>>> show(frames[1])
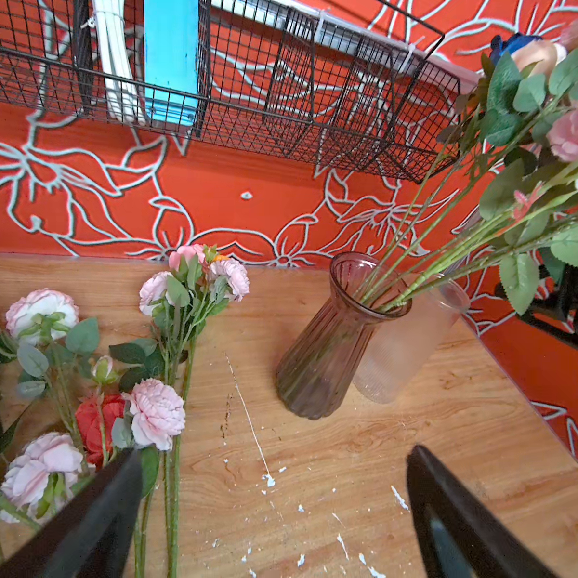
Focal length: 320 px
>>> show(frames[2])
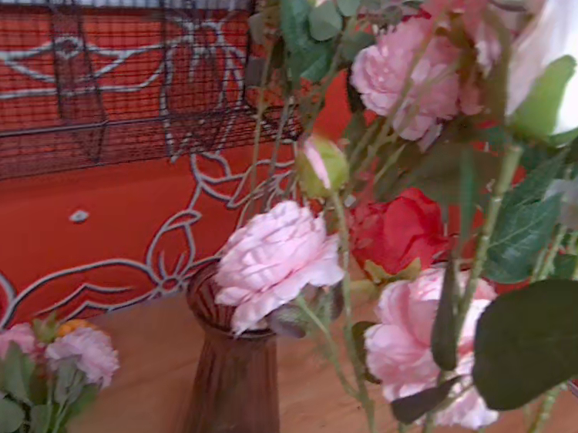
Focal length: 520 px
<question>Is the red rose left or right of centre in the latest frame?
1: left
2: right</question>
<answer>2</answer>
